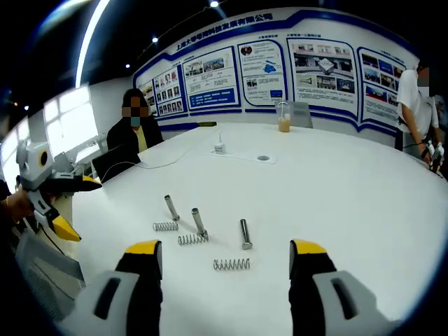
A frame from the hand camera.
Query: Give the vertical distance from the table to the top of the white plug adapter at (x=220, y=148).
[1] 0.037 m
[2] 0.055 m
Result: 1
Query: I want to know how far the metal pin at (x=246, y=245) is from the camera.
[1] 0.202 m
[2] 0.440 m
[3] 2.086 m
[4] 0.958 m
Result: 1
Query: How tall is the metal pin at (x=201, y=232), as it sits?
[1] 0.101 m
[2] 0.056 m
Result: 2
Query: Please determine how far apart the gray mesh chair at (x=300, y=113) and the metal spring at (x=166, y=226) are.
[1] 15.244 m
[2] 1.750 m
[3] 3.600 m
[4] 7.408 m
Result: 2
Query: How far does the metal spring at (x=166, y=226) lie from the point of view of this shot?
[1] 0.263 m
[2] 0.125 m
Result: 1
